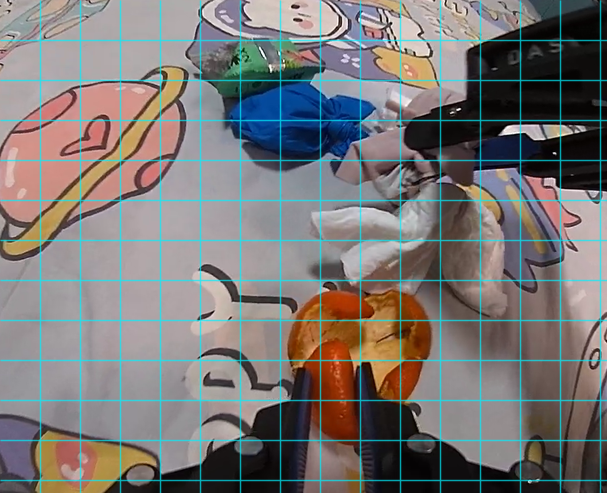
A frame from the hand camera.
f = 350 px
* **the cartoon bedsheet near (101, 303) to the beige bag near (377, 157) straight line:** 15.3 cm
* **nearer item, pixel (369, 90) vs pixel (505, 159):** Pixel (505, 159)
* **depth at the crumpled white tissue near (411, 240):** 16.9 cm
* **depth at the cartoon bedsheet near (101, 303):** 15.3 cm
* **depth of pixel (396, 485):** 6.1 cm
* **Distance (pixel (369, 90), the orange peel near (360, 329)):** 22.1 cm
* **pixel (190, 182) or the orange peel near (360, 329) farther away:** Pixel (190, 182)
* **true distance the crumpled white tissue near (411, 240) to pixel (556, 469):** 18.0 cm
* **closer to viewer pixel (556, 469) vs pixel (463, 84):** Pixel (556, 469)
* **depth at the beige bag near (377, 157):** 16.7 cm
